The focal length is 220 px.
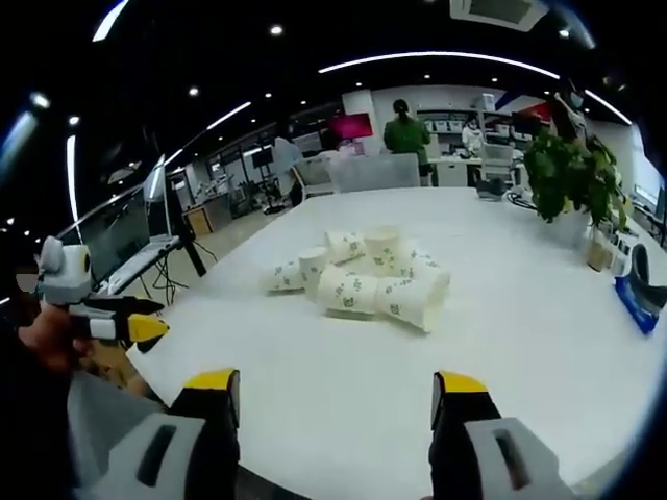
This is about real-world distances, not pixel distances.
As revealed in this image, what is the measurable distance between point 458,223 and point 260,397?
2.108ft

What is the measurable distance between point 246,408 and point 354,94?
5.06 metres

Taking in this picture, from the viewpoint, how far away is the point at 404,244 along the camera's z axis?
363mm

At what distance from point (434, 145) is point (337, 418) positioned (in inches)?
121.42

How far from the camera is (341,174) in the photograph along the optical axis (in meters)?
1.15

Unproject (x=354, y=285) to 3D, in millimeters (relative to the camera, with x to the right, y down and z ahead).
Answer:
(30, 27, 312)

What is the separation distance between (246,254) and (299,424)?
22.93 inches

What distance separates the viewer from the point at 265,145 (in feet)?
15.16

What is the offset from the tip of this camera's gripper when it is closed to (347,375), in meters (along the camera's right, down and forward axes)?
(0.005, 0.079, 0.120)

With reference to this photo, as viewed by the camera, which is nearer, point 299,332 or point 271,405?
point 271,405

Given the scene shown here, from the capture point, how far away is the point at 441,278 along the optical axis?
29.8 centimetres

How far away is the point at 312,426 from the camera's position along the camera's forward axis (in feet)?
0.63

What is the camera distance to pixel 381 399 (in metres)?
0.21

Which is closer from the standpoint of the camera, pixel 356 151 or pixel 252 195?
pixel 356 151

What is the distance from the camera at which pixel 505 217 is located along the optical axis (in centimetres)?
54.7

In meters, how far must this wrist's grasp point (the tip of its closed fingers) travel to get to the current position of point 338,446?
0.13

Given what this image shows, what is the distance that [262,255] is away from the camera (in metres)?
0.64

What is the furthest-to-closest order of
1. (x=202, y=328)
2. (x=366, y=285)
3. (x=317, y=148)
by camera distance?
(x=317, y=148) → (x=202, y=328) → (x=366, y=285)

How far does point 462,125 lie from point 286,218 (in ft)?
15.48

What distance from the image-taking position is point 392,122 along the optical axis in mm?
1906

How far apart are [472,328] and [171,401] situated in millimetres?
471

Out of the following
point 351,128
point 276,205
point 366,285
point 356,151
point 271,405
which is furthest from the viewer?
point 276,205

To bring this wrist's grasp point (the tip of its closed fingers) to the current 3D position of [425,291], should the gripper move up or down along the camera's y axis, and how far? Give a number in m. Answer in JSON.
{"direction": "up", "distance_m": 0.024}

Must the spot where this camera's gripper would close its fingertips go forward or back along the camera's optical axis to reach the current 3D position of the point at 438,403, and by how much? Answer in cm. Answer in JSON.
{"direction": "back", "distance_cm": 5.1}

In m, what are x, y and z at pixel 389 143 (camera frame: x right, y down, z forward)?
(0.597, -1.338, 2.044)

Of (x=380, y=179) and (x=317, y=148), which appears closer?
(x=380, y=179)

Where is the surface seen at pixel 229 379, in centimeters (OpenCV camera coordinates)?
(-4.7, 5.1, 8.1)
